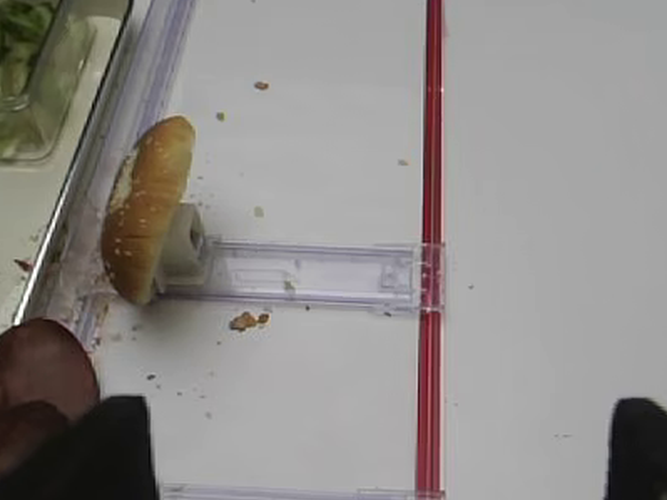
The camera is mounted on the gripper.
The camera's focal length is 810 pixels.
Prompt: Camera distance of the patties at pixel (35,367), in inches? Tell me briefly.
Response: The z-distance from the camera to the patties at pixel (35,367) is 13.5 inches.

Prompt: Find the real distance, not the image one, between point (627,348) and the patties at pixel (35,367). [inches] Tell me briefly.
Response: The vector from point (627,348) to the patties at pixel (35,367) has a length of 10.3 inches.

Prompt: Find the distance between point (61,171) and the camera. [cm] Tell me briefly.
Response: The distance from the camera to point (61,171) is 45.4 centimetres.

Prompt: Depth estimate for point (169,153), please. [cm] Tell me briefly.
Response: The distance from the camera to point (169,153) is 34.7 centimetres.

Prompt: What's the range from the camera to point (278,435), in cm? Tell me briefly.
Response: Relative to the camera, point (278,435) sits at a depth of 36.1 centimetres.

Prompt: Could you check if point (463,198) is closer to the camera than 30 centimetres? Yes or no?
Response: no

